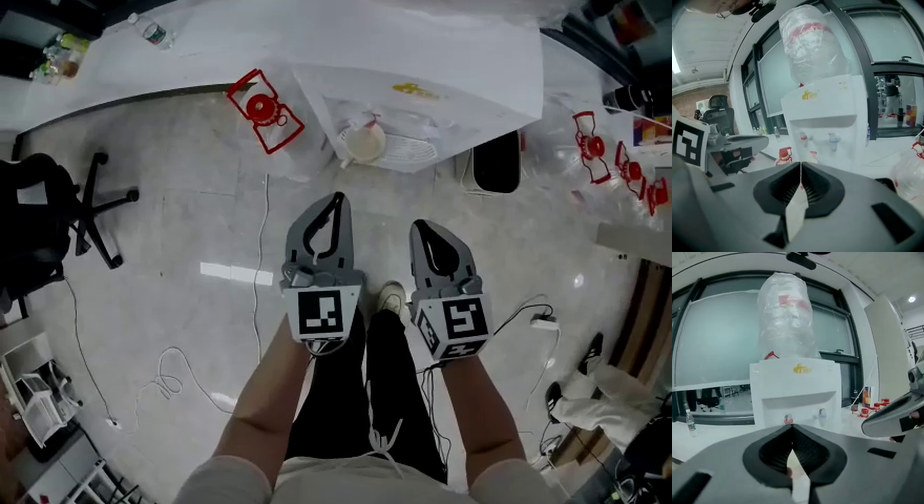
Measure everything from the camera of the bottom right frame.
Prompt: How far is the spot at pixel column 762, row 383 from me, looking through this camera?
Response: 20.7cm.

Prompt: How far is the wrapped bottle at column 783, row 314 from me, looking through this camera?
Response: 26.9cm.

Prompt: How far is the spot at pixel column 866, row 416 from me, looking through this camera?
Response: 56.9cm.

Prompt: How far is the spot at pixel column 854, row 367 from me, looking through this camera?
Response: 128.4cm.

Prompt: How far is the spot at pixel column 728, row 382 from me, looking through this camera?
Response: 68.0cm.

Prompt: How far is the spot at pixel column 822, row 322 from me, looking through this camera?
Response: 107.2cm.

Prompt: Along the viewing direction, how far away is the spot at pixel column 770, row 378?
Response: I'd estimate 21.3cm.

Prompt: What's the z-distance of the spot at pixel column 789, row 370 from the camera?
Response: About 22.9cm from the camera.

